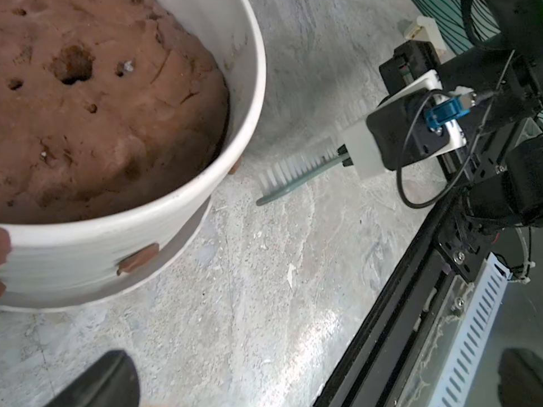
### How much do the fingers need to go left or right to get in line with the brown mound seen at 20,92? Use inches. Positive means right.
-6.2

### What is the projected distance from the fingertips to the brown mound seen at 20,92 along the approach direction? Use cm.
12.8

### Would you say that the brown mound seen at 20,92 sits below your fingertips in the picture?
no

